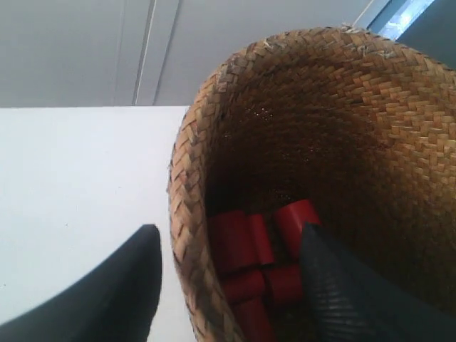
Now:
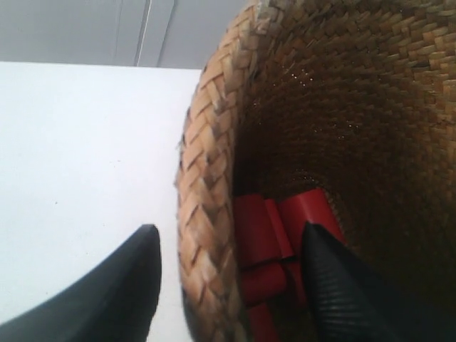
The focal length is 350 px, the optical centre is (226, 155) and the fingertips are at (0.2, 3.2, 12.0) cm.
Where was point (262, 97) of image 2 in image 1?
[231, 130]
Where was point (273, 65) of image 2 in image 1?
[236, 108]
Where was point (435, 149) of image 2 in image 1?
[380, 167]
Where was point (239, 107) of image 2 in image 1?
[208, 140]
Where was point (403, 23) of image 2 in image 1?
[336, 72]
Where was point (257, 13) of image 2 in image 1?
[218, 79]
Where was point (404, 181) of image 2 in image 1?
[360, 195]
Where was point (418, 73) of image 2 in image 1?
[356, 108]
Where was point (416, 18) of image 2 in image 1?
[345, 68]
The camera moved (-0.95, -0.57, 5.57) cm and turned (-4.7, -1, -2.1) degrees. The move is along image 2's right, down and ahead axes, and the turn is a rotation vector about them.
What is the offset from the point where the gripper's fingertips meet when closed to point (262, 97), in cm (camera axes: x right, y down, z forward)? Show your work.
Match in image 1: (231, 130)
Lens distortion: small
Without the rotation = (231, 130) rotated by (4.7, 1, 2.1) degrees = (239, 101)
Disparity in x = 239 − 262 = -23 px
Pixels from centre = 239 − 226 = 13 px
Depth = (focal length × move right − pixels from centre × move ahead) ÷ disparity = (350 × (-0.95) − 13 × 5.57) ÷ (-23) = (-332.5 − 72.41) ÷ (-23) = -404.91 ÷ (-23) = 17.6 cm
Right of the camera = (x − centre x) × depth ÷ focal length = (262 − 226) × 17.6 ÷ 350 = 1.8 cm
Down from the camera = (y − centre y) × depth ÷ focal length = (97 − 155) × 17.6 ÷ 350 = -2.9 cm
Offset = (right, down, depth) − fingertips = (1.8, -2.9, 17.6) − (0.2, 3.2, 12.0) = (1.6, -6.1, 5.6) cm
Between the fingers? no
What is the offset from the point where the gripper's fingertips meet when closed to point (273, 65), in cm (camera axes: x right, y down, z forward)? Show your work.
Match in image 1: (236, 108)
Lens distortion: small
Without the rotation = (236, 108) rotated by (4.7, 1, 2.1) degrees = (245, 79)
Disparity in x = 245 − 273 = -28 px
Pixels from centre = 245 − 226 = 19 px
Depth = (focal length × move right − pixels from centre × move ahead) ÷ disparity = (350 × (-0.95) − 19 × 5.57) ÷ (-28) = (-332.5 − 105.83) ÷ (-28) = -438.33 ÷ (-28) = 15.7 cm
Right of the camera = (x − centre x) × depth ÷ focal length = (273 − 226) × 15.7 ÷ 350 = 2.1 cm
Down from the camera = (y − centre y) × depth ÷ focal length = (65 − 155) × 15.7 ÷ 350 = -4.0 cm
Offset = (right, down, depth) − fingertips = (2.1, -4.0, 15.7) − (0.2, 3.2, 12.0) = (1.9, -7.2, 3.7) cm
Between the fingers? no
